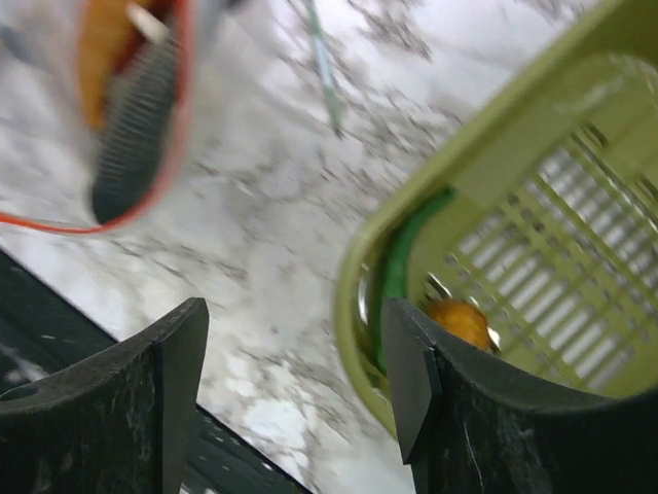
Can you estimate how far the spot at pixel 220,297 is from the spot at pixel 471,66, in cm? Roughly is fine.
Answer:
31 cm
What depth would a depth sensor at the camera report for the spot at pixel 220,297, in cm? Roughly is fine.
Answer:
39 cm
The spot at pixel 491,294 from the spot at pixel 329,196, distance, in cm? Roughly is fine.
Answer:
16 cm
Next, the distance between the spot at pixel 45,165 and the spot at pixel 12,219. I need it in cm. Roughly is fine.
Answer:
6 cm
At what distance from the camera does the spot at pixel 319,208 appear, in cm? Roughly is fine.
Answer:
40 cm
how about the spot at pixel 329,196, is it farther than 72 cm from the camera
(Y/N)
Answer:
N
